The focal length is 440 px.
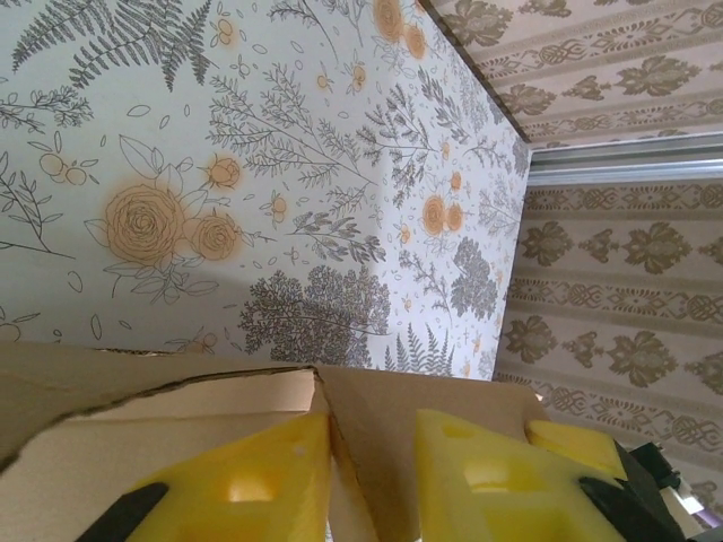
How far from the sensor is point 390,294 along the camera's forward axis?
15.66 inches

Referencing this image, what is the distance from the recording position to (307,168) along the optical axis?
12.33 inches

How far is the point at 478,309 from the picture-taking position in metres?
0.534

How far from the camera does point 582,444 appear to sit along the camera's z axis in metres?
0.178

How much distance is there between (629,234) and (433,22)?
1.234 feet

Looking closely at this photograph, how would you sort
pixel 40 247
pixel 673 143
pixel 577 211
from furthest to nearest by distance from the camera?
pixel 577 211
pixel 673 143
pixel 40 247

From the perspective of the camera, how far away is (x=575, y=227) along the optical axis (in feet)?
2.041

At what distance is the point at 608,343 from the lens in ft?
1.823

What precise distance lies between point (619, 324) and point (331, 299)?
410 millimetres

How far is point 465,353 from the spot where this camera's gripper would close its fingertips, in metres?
0.446

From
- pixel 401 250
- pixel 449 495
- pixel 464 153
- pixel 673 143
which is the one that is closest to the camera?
pixel 449 495

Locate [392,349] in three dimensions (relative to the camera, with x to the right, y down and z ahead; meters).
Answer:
(0.025, 0.072, 0.408)

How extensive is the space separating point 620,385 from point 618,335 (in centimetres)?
6.1

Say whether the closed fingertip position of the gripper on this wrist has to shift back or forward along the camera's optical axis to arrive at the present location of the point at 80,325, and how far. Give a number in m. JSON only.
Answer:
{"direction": "forward", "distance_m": 0.118}

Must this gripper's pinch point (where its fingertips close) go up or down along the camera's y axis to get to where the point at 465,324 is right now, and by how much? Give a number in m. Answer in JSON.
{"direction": "down", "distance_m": 0.027}

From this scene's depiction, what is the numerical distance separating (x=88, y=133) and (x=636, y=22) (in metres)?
0.443

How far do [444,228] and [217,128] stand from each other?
0.874ft

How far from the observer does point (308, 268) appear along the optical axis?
1.055 ft

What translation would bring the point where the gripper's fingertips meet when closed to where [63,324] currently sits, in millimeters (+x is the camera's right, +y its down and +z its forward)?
(-144, -9, 112)

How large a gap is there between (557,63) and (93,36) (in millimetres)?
431

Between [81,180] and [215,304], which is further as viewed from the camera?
[215,304]

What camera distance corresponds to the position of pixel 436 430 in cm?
7.9

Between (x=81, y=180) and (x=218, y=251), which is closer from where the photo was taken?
(x=81, y=180)

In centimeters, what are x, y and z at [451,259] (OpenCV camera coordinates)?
(9.3, -1.4, 47.7)

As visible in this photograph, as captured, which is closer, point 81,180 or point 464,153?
point 81,180

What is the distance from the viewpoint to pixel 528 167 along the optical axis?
2.021 feet

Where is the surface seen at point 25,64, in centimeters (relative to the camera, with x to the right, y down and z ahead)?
(-14.6, -8.9, 18.8)
